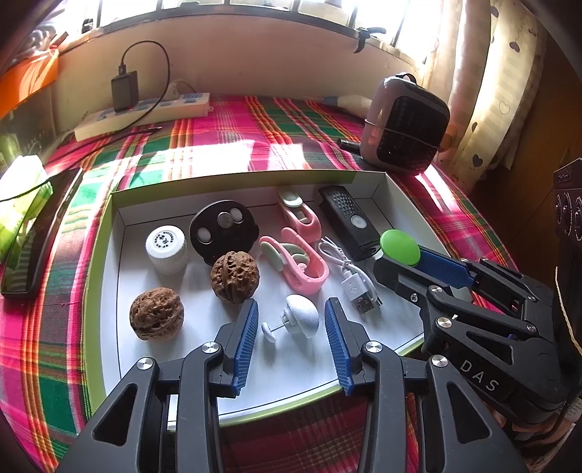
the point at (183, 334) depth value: 111 millimeters
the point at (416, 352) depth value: 130 millimeters
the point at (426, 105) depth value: 200 millimeters
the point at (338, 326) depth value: 94 millimeters
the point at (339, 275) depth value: 160 millimeters
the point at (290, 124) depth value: 323 millimeters
